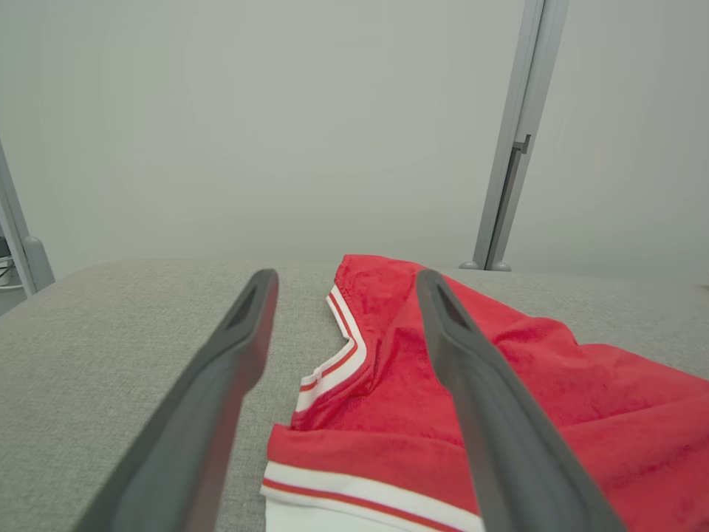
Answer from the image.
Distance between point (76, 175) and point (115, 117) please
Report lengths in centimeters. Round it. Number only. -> 16
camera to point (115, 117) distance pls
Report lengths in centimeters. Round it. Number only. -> 65
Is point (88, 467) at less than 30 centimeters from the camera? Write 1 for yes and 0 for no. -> 1
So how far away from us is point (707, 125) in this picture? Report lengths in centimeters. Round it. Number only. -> 61
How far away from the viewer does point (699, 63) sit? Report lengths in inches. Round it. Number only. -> 22
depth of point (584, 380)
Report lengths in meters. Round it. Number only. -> 0.24
